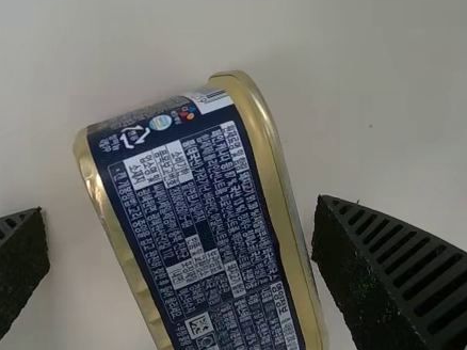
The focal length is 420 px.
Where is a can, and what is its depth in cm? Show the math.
Pixel: (186, 176)
Edge pixels: (123, 271), (295, 203)
Span in pixels = sqrt((295 - 123)**2 + (271 - 203)**2) = 185 px
Actual span ~ 5.2 cm
Depth = focal length * actual span / span in pixels = 420 * 5.2 / 185 = 11.8 cm
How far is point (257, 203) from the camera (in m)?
0.116
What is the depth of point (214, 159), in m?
0.110
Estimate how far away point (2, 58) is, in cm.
13.6
